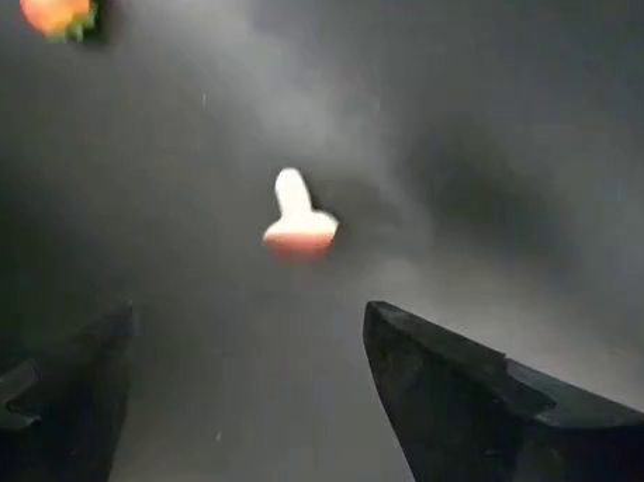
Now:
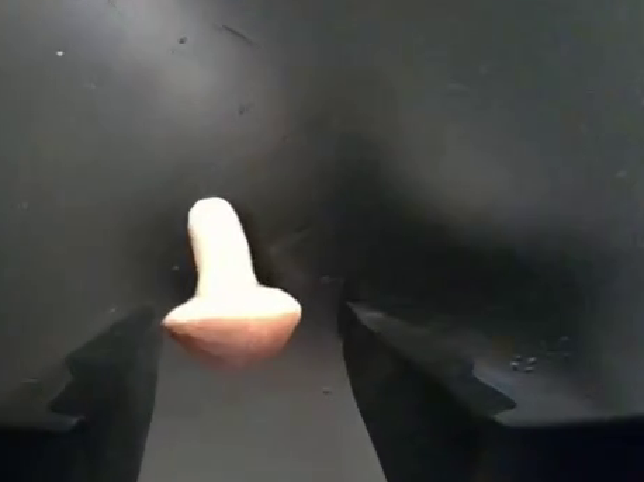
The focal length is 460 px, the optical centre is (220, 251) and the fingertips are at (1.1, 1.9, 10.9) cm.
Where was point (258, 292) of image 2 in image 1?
[311, 219]
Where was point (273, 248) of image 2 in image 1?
[328, 195]
